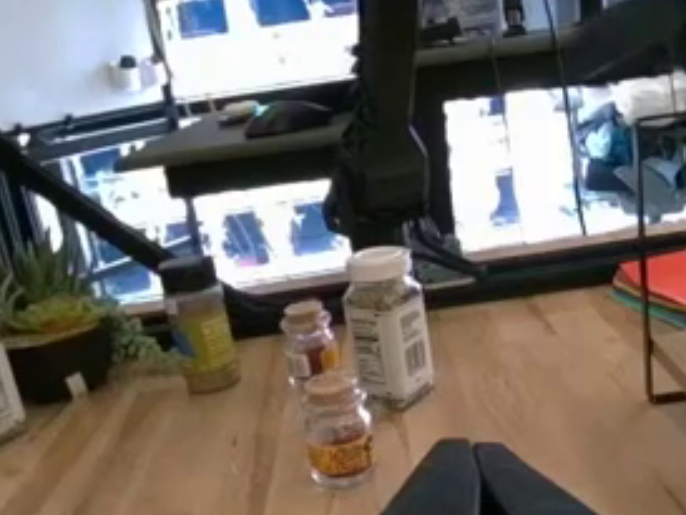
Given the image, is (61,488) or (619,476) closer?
(619,476)

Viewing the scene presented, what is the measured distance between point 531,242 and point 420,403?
0.32 metres

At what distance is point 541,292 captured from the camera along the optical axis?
76.0 cm

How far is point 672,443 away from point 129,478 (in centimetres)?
34.3

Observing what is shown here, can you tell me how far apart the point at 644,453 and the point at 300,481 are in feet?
0.67

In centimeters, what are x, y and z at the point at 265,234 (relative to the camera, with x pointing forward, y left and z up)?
(87.0, 8.0, 2.2)

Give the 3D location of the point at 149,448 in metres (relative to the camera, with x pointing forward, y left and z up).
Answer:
(0.572, 0.135, -0.135)

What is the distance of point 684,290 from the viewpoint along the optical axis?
658 mm

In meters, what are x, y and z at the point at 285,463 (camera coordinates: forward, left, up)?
(0.516, 0.036, -0.132)

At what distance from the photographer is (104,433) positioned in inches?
24.19

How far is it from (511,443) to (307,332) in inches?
7.70

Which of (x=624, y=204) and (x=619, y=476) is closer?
(x=619, y=476)

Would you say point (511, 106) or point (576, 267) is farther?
point (511, 106)

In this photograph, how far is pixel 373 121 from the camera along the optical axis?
67.1 cm

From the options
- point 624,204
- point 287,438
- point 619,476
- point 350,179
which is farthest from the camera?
point 624,204

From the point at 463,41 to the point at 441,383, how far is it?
0.39 metres

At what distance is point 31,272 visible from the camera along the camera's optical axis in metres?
0.71

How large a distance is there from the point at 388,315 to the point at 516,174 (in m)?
0.35

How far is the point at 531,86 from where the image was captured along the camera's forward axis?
0.80 metres

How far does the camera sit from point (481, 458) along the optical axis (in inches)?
3.80

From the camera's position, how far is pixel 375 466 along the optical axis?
0.49 metres

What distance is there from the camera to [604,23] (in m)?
0.35

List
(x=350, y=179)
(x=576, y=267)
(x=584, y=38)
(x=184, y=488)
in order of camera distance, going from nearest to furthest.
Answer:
(x=584, y=38)
(x=184, y=488)
(x=350, y=179)
(x=576, y=267)
